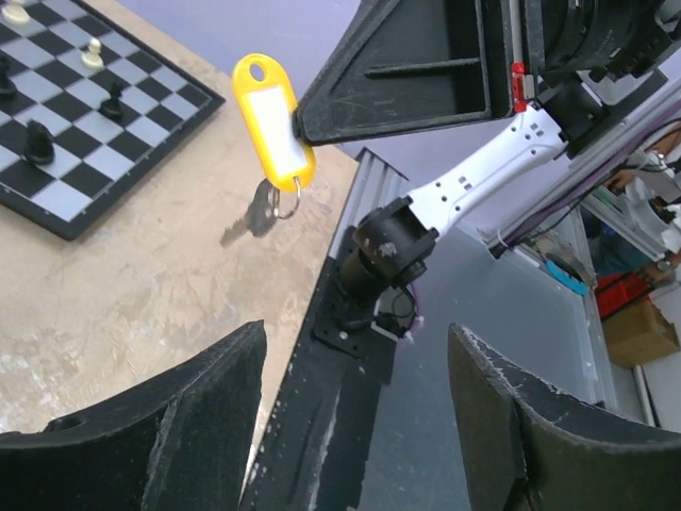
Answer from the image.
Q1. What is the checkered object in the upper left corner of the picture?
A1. It is a black and white chessboard with some pieces on it.

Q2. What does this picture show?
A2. A yellow key tag is held up by a black gripper near a tabletop with a chessboard, with a robot arm in the background.

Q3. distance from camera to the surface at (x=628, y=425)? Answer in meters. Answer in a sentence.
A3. It's about 0.068 m away.

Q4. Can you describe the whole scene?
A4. A light tan tabletop on the left holds a chessboard with a few black and white pieces, and a yellow key tag with a metal ring hangs from a black gripper above it. A white and black robot arm is mounted near the table's edge, with a grey floor beyond. On the right, the background has cables, a cardboard box and other clutter, and two dark gripper fingers show at the bottom.

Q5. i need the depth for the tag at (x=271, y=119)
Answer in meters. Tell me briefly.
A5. 0.162 m or so.

